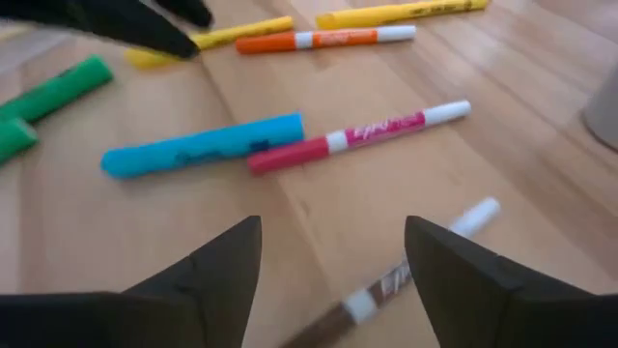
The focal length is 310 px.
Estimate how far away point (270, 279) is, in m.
0.15
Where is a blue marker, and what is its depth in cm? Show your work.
Pixel: (233, 141)
Opposite edges: (102, 168), (301, 128)
Size in pixels = √((301 − 102)² + (168 − 128)²) = 203 px
Real size ≈ 11.6 cm
Depth = focal length × real size ÷ size in pixels = 310 × 11.6 ÷ 203 = 17.7 cm
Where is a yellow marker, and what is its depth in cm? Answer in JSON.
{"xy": [138, 58], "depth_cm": 24.4}
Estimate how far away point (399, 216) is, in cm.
16.1
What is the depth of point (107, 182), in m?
0.19
